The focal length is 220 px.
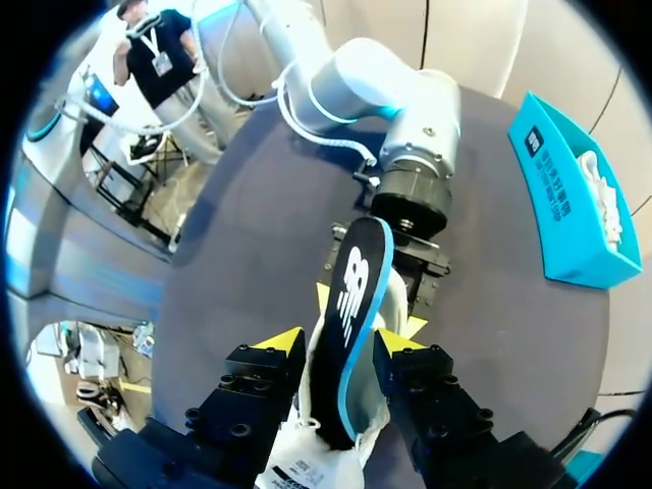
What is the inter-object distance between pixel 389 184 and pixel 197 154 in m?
1.63

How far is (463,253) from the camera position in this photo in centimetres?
26.3

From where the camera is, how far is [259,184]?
33.5 cm

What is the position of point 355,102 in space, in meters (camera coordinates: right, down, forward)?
(0.018, -0.179, 0.214)

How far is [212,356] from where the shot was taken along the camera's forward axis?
240 mm

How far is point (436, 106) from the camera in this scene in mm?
205

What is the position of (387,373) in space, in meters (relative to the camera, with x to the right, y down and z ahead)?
(0.022, 0.057, 0.087)

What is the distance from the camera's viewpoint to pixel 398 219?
17.6 cm

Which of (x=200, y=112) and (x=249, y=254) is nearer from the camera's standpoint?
(x=249, y=254)

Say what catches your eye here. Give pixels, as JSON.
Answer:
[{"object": "insole", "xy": [357, 295]}]

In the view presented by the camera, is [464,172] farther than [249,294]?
Yes

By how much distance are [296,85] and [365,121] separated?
0.17 metres

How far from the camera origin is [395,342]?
0.321 ft

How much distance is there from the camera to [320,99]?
0.23 m

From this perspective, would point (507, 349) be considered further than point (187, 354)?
No

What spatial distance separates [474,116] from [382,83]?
36.2 cm

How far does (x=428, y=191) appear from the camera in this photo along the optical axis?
0.496 feet
